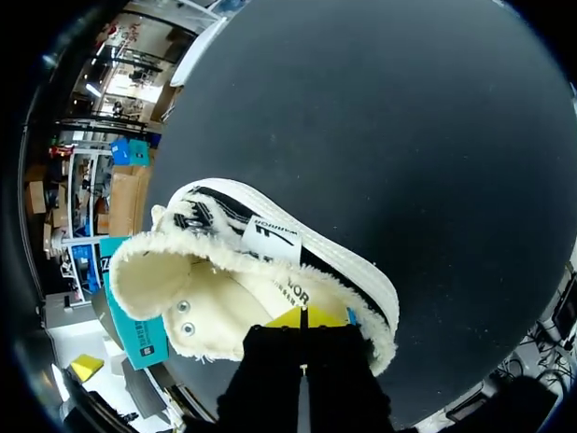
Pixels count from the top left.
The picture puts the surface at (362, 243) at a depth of 0.133 metres.
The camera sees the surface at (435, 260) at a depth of 0.103 metres.
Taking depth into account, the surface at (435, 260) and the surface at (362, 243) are 0.056 metres apart.
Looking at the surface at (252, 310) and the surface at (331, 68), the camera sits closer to the surface at (252, 310).
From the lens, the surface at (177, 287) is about 0.114 metres away.
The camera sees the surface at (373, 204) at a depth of 0.129 metres.
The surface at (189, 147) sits 0.284 metres from the camera.
